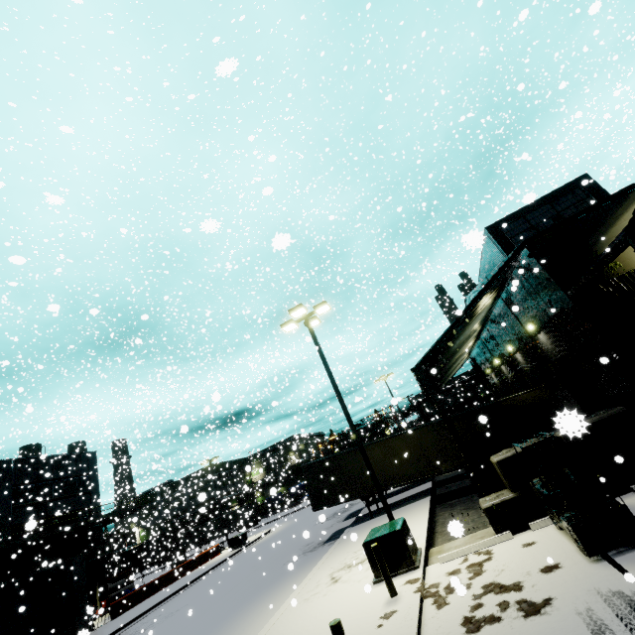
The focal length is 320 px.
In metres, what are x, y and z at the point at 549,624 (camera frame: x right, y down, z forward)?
(3.87, 5.12, 5.30)

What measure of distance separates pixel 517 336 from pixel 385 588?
1477 cm

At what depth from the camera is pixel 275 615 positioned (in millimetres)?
10359

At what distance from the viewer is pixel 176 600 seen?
21.8 m

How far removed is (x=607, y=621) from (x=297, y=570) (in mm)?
14792

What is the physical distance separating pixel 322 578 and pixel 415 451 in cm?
900

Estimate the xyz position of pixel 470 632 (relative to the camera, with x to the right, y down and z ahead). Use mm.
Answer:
(2863, 5883, 5930)

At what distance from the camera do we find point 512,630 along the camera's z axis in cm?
552

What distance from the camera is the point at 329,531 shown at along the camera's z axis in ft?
72.6

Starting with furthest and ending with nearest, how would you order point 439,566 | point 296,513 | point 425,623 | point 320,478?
point 296,513
point 320,478
point 439,566
point 425,623

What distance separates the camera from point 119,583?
35.6 meters

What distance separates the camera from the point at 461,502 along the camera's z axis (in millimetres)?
16422

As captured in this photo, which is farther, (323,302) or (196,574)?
(196,574)

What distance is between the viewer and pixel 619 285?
10883 mm

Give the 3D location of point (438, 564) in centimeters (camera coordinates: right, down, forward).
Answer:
(355, 727, 936)

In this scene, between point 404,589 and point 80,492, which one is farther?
point 80,492

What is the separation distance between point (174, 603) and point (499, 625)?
78.8 feet

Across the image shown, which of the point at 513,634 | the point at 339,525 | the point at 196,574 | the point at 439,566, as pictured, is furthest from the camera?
the point at 196,574

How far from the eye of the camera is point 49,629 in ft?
67.0

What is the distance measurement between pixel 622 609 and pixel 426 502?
13.0 m

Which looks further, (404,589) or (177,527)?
(177,527)

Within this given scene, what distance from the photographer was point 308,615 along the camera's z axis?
9367 mm

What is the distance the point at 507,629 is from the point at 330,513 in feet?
93.6
